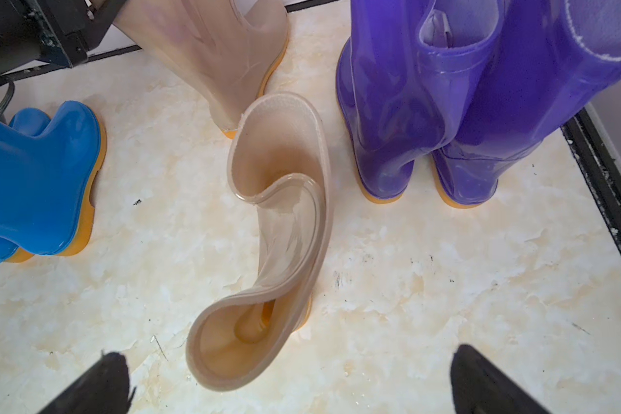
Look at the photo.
[request] If tape were laid horizontally from the left edge of the picture, which would it reach only using more tape, the blue rain boot near [14, 194] or the beige boot near [182, 18]?
[reply] the beige boot
[request] To bring the blue rain boot near [14, 194] and the gripper together by moving only the gripper, which way should it go in the camera view: left or right?
[reply] left
